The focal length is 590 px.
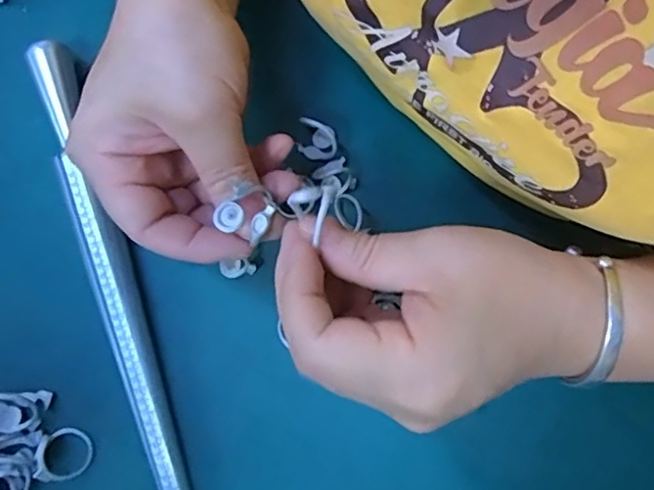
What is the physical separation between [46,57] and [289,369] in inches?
7.78

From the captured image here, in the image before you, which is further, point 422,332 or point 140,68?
point 140,68

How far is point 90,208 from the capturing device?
0.290 metres

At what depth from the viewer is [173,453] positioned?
284 mm

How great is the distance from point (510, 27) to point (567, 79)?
24mm

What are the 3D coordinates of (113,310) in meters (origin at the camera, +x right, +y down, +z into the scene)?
(-0.099, 0.030, 0.286)

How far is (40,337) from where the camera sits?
0.302m

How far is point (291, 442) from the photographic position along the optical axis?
289mm

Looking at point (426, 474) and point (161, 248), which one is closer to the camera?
point (161, 248)

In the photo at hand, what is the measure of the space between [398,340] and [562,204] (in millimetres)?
77

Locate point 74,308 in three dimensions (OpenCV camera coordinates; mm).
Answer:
(-123, 30, 302)

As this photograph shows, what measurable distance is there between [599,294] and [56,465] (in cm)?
25.1

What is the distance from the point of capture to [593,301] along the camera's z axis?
196mm

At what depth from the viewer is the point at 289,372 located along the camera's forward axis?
0.294 meters

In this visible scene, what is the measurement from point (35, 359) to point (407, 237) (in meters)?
0.202

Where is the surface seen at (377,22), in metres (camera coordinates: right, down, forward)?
(0.019, -0.080, 0.206)

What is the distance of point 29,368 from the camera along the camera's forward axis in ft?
0.986

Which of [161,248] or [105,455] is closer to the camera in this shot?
[161,248]

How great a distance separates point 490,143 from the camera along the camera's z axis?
206 mm

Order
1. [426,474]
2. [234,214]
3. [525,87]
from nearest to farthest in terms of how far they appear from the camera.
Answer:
[525,87], [234,214], [426,474]

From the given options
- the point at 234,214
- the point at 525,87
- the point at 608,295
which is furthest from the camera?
the point at 234,214

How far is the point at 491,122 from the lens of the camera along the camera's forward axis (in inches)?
7.76

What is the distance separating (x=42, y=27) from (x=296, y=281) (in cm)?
23.2
